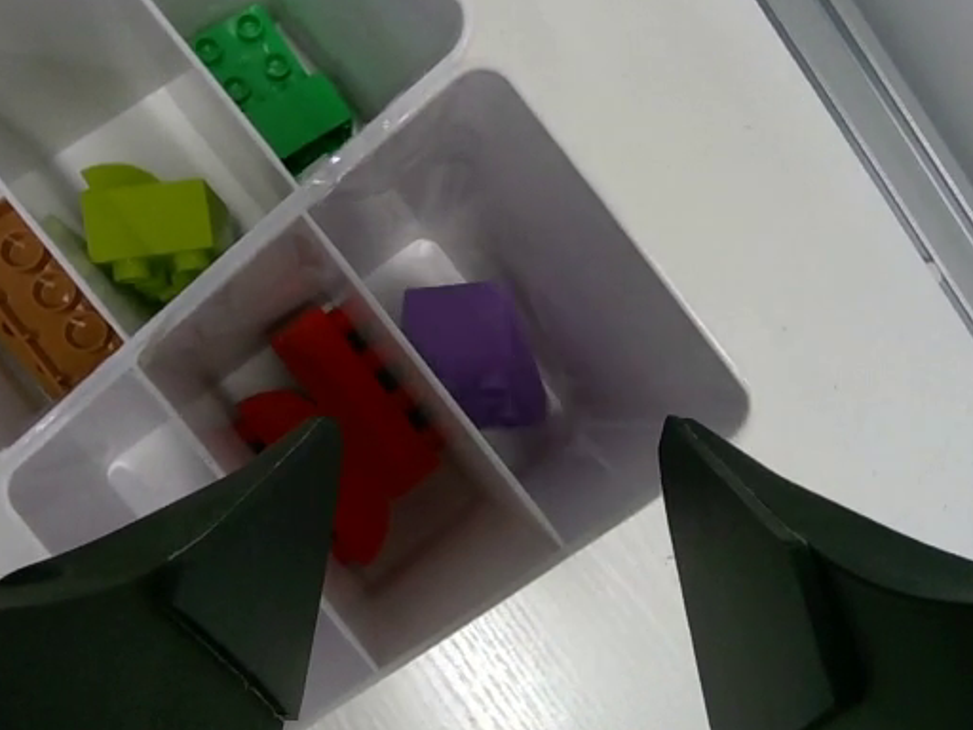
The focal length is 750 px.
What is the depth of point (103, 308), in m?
0.171
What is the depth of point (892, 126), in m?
0.342
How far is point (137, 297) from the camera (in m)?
0.207
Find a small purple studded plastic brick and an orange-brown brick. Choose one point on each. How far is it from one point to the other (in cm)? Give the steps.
Small purple studded plastic brick: at (464, 326), depth ~ 23.5 cm
Orange-brown brick: at (16, 288), depth ~ 23.3 cm
Difference across the image ~ 14.1 cm
Depth difference = 23.5 - 23.3 = 0.2 cm
Straight-line distance = sqrt(difference across the image**2 + depth difference**2) = sqrt(14.1**2 + 0.2**2) = 14.1 cm
